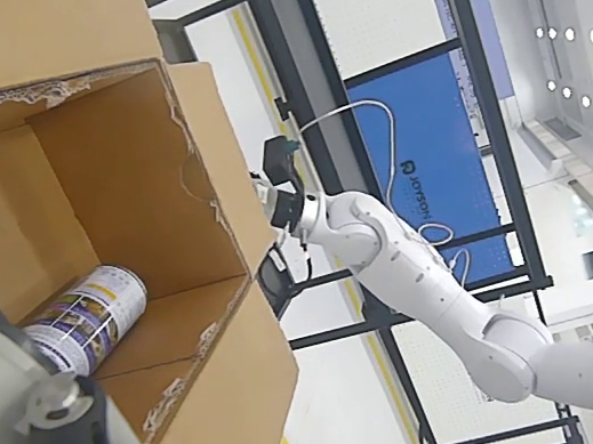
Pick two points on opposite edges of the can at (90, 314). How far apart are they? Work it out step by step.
Real size ≈ 6.3 cm
Endpoints: (67, 290), (116, 343)
Size in the image = sqrt((116 - 67)^2 + (343 - 290)^2) = 72 px
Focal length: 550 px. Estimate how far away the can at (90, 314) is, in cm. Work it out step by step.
Distance = focal length * real size / size in the image = 550 * 6.3 / 72 = 48.1 cm
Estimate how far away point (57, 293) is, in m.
0.50
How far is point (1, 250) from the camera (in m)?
0.46
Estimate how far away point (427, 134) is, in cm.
319.2
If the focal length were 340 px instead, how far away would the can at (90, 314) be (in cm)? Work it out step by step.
Distance = focal length * real size / size in the image = 340 * 6.3 / 72 = 29.8 cm
